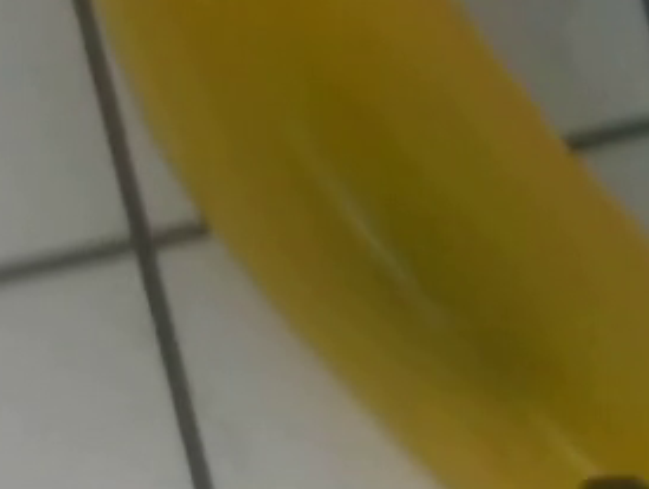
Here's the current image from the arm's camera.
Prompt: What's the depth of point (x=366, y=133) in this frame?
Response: around 14.9 centimeters

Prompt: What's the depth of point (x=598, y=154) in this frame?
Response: around 20.6 centimeters

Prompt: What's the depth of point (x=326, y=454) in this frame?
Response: around 18.9 centimeters

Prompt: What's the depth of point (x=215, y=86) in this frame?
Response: around 15.2 centimeters

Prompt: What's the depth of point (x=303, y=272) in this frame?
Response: around 15.6 centimeters

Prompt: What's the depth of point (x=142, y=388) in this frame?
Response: around 18.8 centimeters

